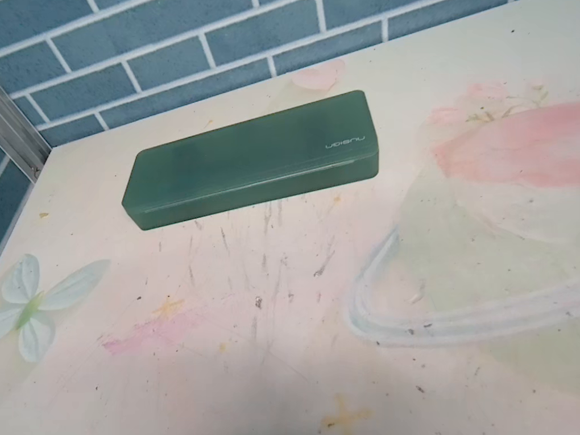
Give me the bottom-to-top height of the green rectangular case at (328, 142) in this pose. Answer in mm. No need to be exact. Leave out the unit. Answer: 27
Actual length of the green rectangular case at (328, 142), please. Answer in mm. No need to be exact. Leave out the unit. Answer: 199
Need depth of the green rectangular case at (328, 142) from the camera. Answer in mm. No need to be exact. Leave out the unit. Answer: 275
